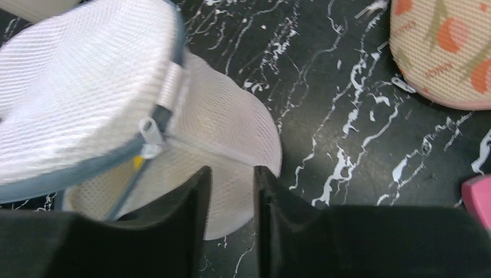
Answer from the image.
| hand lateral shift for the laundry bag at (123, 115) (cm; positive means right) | -5.0 |
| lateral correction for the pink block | right |
